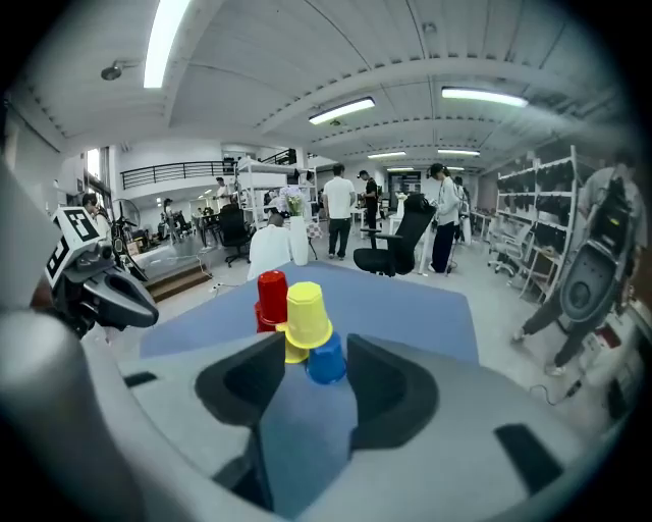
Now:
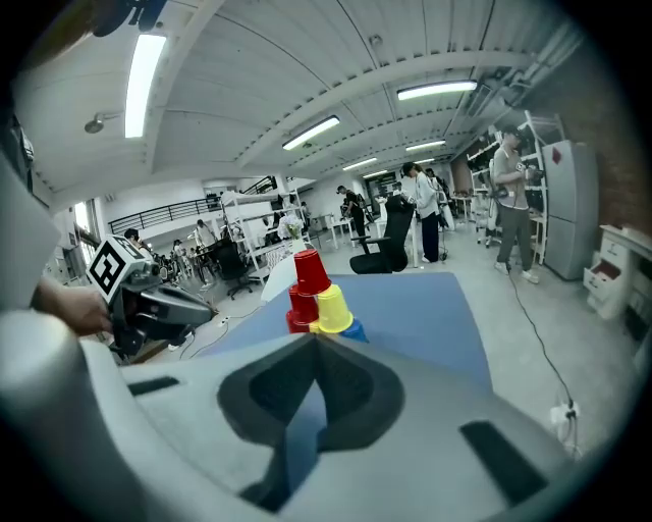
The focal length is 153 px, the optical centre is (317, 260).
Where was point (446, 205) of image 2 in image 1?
[467, 218]
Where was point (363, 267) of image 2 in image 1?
[366, 261]
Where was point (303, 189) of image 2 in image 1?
[323, 168]
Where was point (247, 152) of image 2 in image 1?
[270, 119]
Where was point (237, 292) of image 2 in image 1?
[235, 260]
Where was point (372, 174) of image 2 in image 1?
[397, 169]
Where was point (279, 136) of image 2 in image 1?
[307, 108]
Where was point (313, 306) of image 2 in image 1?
[282, 306]
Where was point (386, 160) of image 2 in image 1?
[415, 158]
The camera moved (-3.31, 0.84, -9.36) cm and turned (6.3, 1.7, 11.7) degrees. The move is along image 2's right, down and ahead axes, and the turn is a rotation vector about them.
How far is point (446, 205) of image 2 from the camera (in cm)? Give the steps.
Same point in image 1: (467, 218)
Lens distortion: too large to triangulate
Depth by eye ~ 177.3 cm
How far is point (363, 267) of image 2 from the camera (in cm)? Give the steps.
Same point in image 1: (366, 261)
Lens distortion: small
With the camera's turn undone = (366, 261) rotated by (-6.3, -1.7, -11.7) degrees = (362, 268)
Disparity in x = 362 - 363 = -1 px, too small to triangulate
Depth by eye ~ 150.0 cm
